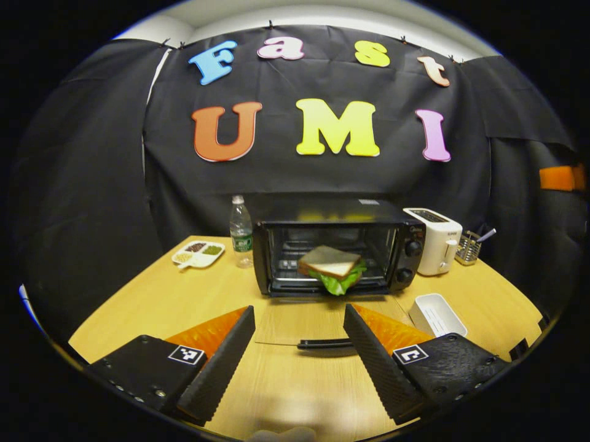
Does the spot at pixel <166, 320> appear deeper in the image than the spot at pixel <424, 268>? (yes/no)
No.

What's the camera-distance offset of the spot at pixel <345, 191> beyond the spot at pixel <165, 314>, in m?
0.406 m.

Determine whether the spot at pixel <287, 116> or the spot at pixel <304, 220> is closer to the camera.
The spot at pixel <304, 220>.

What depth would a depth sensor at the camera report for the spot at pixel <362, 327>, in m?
0.100 m.

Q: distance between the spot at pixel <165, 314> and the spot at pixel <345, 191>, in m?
0.699 m.

